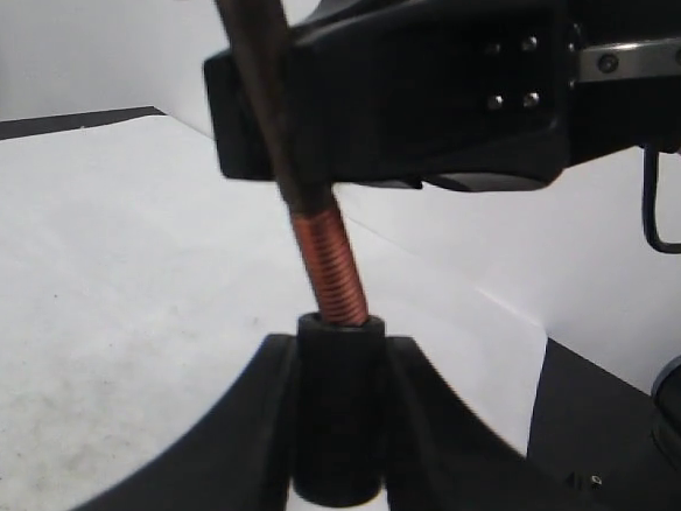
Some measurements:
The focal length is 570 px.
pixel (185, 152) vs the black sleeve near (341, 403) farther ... Pixel (185, 152)
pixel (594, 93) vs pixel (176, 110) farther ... Pixel (176, 110)
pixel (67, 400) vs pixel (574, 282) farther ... Pixel (574, 282)
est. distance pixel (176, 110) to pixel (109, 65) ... 13 cm
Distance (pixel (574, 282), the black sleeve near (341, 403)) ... 63 cm
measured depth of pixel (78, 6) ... 82 cm
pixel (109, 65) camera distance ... 84 cm
